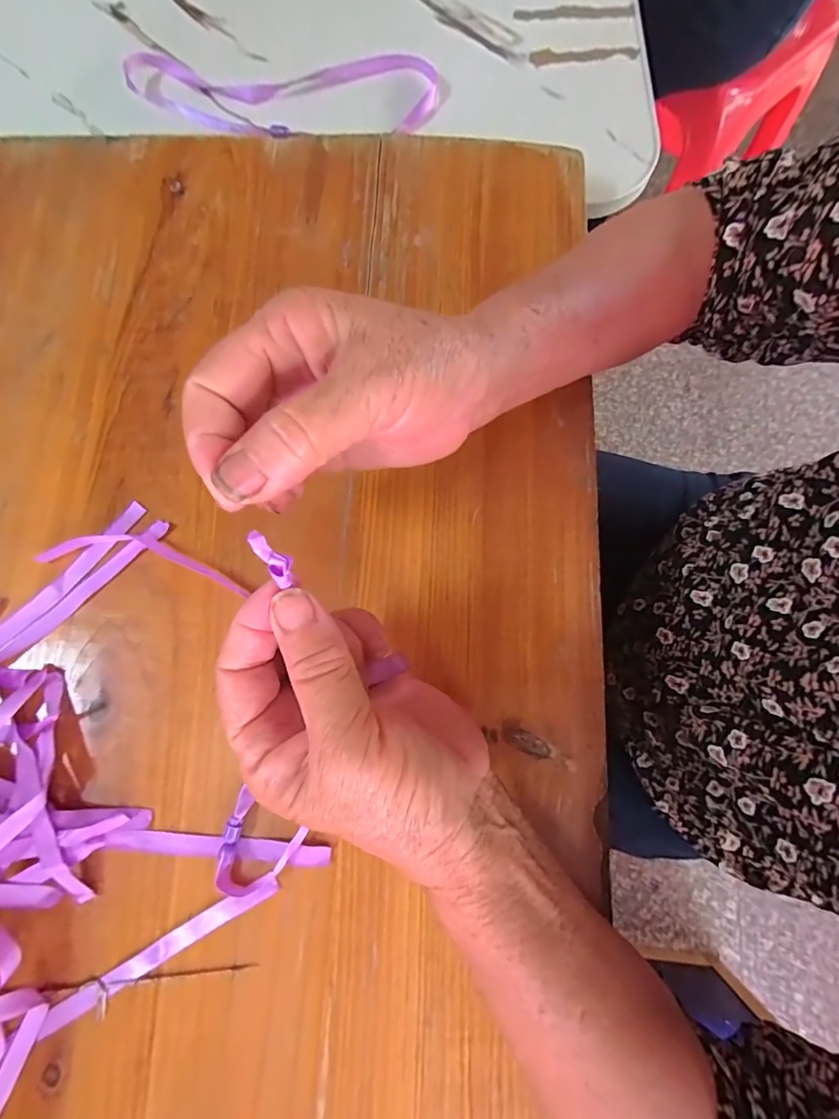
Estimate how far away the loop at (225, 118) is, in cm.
37.4
